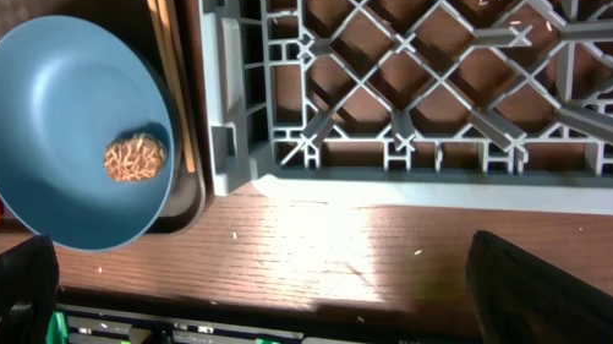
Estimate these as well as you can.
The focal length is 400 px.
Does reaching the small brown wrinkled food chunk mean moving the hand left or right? left
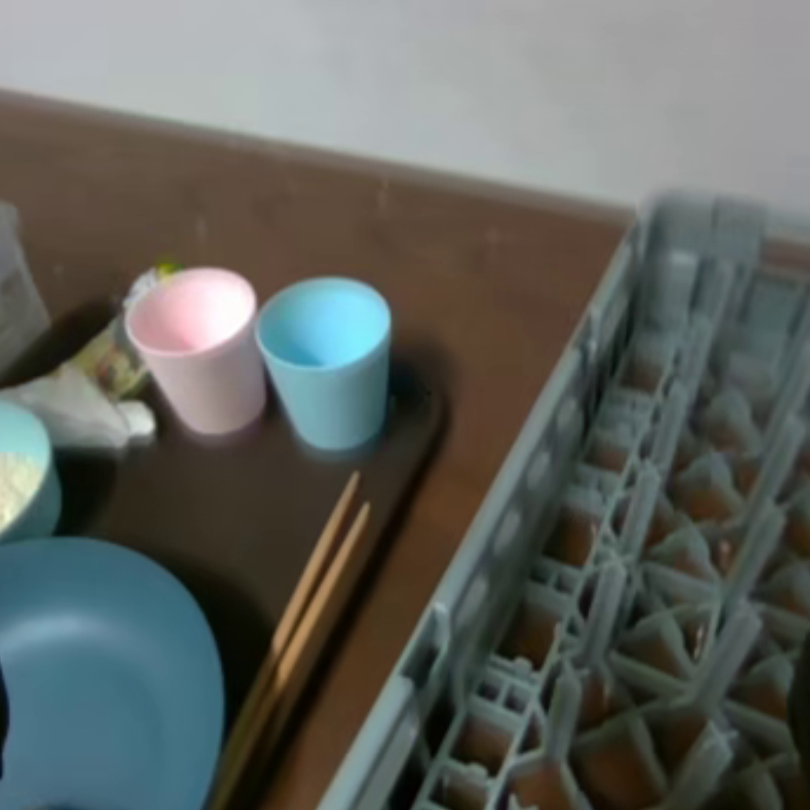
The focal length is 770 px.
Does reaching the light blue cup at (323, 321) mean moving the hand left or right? left
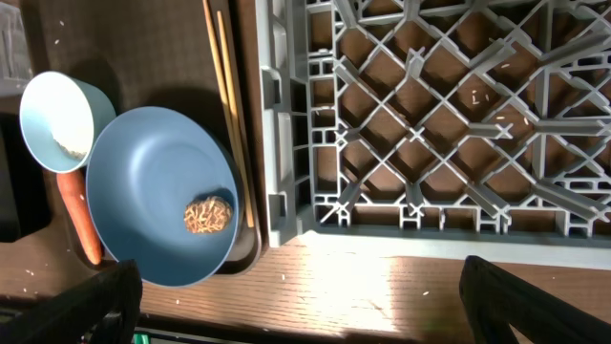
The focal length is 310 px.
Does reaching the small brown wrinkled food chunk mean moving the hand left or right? left
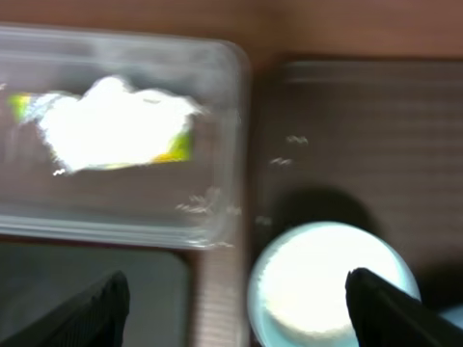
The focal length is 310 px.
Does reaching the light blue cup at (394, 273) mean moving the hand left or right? right
